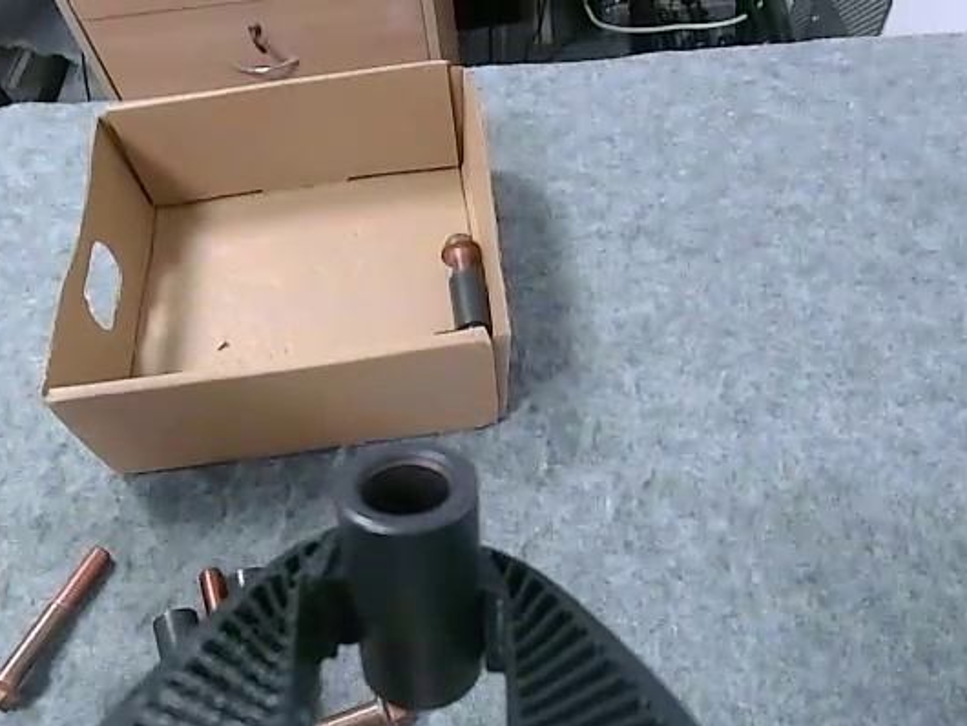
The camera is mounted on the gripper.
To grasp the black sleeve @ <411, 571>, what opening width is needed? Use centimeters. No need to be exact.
Around 2 centimeters, I'd say.

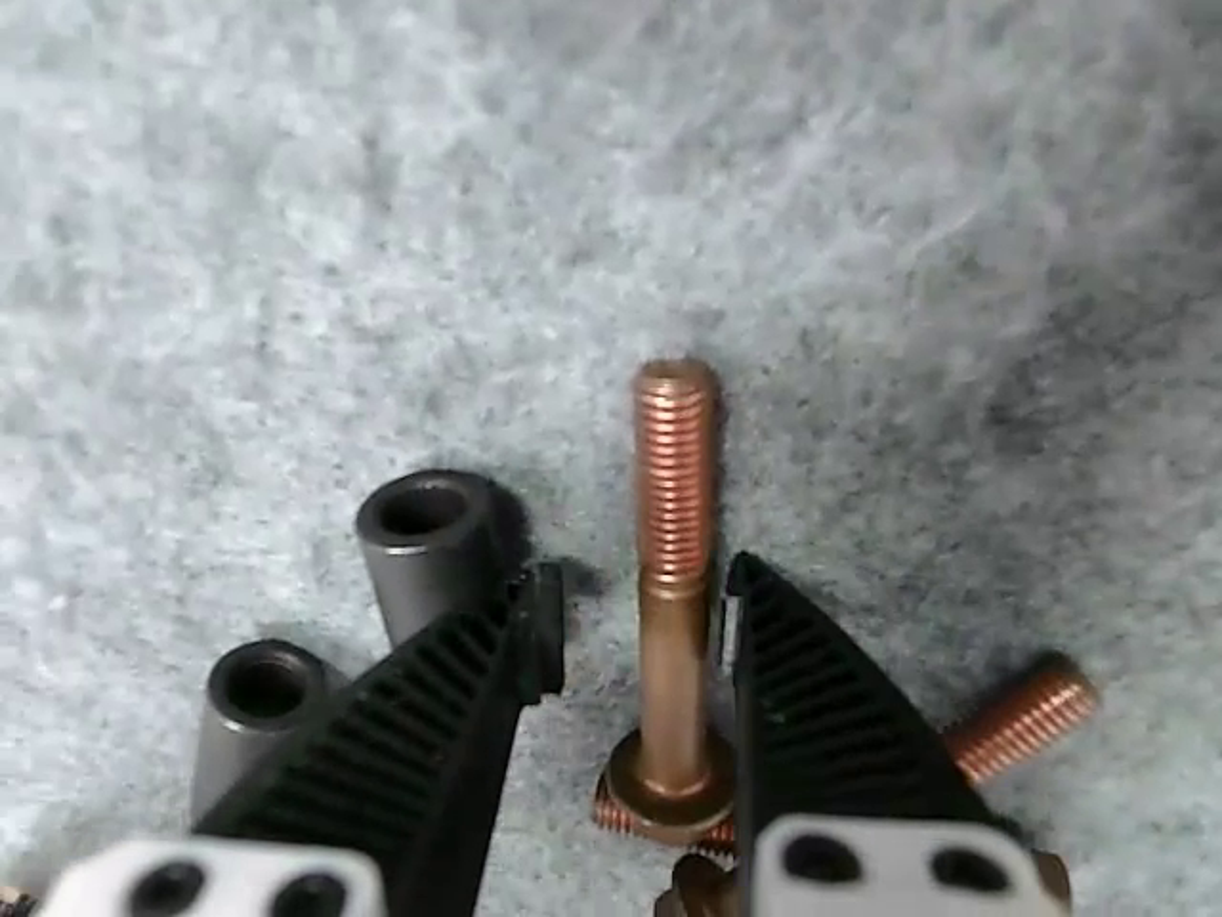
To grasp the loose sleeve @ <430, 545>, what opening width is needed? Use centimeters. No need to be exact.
Around 2 centimeters, I'd say.

